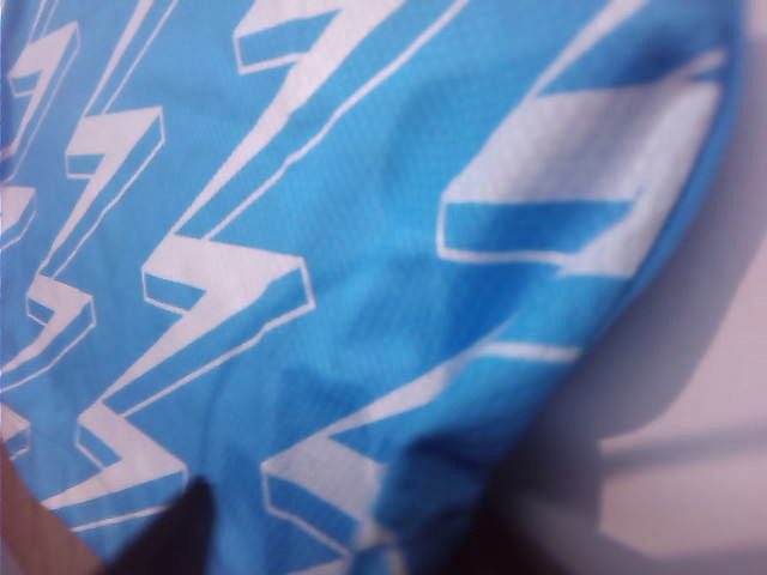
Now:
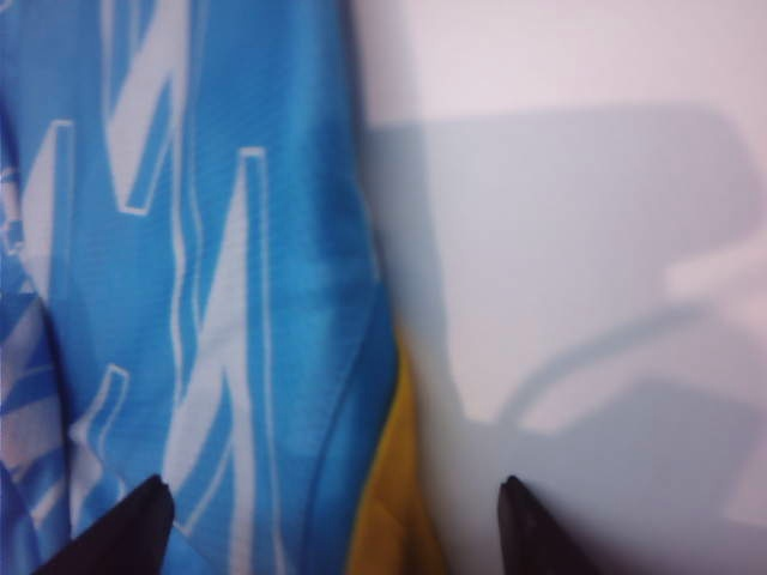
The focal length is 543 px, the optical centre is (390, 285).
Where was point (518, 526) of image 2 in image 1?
on the gripper
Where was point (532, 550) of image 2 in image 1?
on the gripper
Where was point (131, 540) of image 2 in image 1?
on the gripper
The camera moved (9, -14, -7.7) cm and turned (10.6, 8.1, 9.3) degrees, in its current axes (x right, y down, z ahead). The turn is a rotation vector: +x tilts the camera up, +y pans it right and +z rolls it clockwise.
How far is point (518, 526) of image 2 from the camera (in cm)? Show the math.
Match in image 1: it moves with the camera, so can't triangulate
Depth by eye ~ 9.0 cm
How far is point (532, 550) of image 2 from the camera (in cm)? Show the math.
Match in image 1: it moves with the camera, so can't triangulate
Depth by eye ~ 8.2 cm
